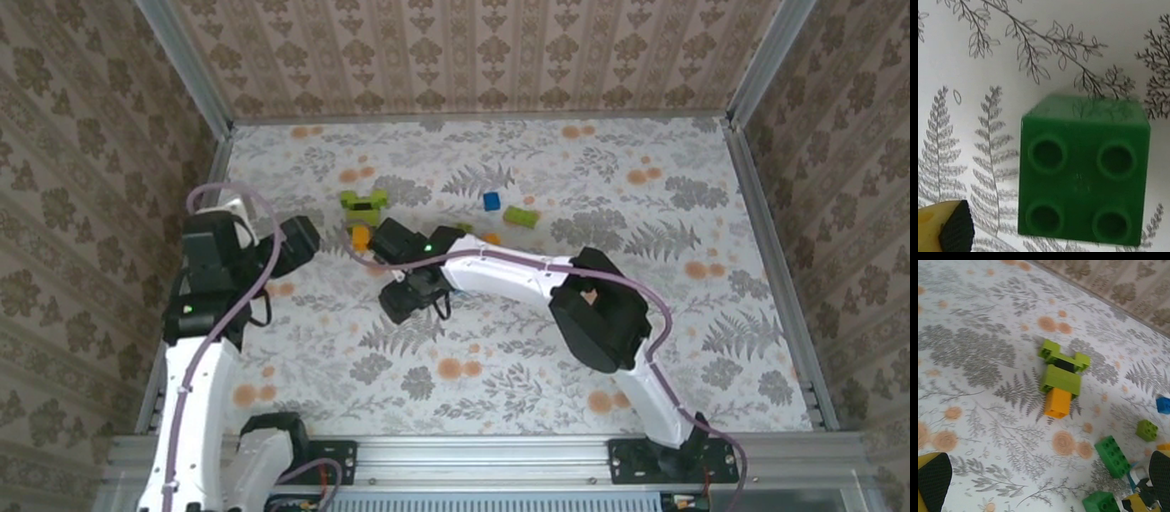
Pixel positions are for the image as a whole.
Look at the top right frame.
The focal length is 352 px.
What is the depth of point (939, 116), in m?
0.13
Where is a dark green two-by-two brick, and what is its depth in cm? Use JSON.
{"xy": [1084, 172], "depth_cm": 8.3}
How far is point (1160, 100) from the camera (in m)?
0.12
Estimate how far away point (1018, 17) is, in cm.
12.1
